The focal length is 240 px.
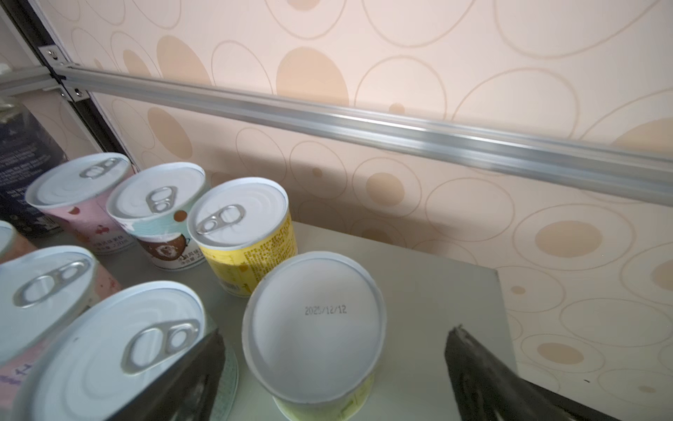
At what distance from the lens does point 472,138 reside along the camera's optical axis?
0.752 ft

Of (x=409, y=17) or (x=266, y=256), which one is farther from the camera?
(x=409, y=17)

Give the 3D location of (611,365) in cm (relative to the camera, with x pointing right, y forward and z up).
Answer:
(42.7, 36.4, -22.9)

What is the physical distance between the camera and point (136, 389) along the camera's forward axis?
102mm

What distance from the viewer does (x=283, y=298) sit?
0.430ft

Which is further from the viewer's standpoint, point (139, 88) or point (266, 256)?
point (139, 88)

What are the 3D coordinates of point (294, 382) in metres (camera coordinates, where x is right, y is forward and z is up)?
(-0.019, 0.104, -0.072)

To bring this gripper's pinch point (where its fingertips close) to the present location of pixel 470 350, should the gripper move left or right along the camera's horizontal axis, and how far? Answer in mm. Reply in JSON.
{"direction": "right", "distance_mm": 46}

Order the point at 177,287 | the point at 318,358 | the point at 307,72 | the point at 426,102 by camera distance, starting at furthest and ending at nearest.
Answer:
the point at 307,72 → the point at 426,102 → the point at 177,287 → the point at 318,358

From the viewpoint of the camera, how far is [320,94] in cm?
29.7

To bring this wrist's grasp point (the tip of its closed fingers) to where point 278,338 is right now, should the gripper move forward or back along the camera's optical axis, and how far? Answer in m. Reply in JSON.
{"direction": "forward", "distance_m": 0.022}

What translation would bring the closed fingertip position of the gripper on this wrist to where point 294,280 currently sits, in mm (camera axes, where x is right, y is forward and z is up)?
(-24, 44, 11)

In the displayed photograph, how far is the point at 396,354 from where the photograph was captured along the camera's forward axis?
16.6 cm

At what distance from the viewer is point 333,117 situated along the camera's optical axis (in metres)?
0.271

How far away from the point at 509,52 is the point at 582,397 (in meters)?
0.593

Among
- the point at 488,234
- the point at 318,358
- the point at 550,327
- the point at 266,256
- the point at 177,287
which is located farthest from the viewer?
the point at 550,327

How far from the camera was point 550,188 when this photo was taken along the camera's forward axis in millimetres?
255

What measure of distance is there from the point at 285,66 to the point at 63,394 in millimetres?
311

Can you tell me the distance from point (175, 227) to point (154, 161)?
0.506m

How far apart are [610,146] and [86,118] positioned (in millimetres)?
857

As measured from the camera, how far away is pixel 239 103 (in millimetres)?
314

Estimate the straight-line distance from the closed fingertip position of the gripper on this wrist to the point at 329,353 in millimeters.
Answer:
22

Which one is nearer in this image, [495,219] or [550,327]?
[495,219]

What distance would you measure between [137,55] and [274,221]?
425 mm

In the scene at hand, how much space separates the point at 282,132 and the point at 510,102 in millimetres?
285

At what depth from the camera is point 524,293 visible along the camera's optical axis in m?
0.353

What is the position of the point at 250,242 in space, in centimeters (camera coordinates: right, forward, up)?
(-5.8, 15.9, -2.2)
